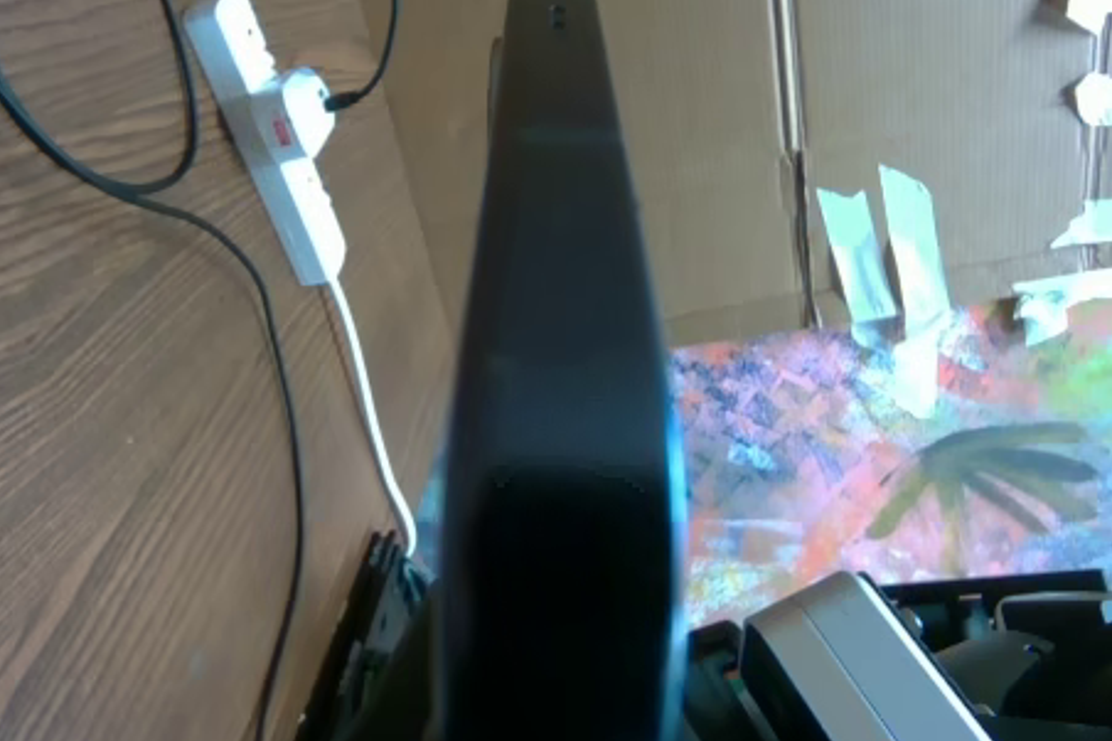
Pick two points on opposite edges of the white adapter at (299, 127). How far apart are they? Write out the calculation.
Real span ~ 6.6 cm
Endpoints: (241, 153), (332, 113)
Apparent span = sqrt((332 - 241)**2 + (153 - 113)**2) = 99 px
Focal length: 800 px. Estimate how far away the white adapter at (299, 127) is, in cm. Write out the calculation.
Depth = focal length * real span / apparent span = 800 * 6.6 / 99 = 53.3 cm
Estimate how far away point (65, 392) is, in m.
0.35
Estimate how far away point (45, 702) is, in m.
0.31
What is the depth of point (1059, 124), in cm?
83.5
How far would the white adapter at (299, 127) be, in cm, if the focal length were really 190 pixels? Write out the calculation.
Depth = focal length * real span / apparent span = 190 * 6.6 / 99 = 12.7 cm
